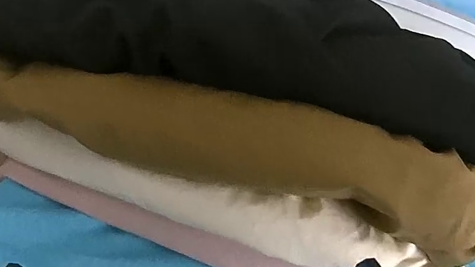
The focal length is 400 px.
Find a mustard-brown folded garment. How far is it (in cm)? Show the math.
Pixel: (218, 137)
Edges: (211, 184), (240, 93)
Span in the image = √((240 − 211)² + (184 − 93)²) = 96 px
Actual span ≈ 5.4 cm
Depth = focal length × actual span ÷ span in the image = 400 × 5.4 ÷ 96 = 22.5 cm
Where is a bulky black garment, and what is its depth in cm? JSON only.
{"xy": [237, 54], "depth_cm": 21.0}
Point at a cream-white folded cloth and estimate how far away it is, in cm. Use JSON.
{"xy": [186, 207], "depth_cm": 23.4}
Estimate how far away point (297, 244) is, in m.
0.216
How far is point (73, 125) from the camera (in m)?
0.248
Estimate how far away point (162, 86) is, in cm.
23.6
